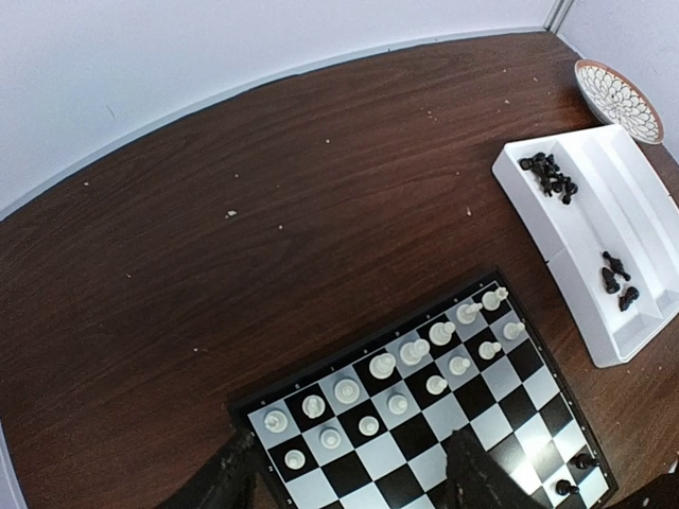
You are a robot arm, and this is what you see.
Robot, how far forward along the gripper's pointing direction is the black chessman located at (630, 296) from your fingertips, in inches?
8.9
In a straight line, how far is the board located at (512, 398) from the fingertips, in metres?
0.248
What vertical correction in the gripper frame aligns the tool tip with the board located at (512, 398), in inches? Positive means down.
5.4
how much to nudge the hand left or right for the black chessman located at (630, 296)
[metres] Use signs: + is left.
-0.330
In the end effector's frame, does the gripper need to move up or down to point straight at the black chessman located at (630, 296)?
down
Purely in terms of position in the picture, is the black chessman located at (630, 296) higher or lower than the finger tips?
higher
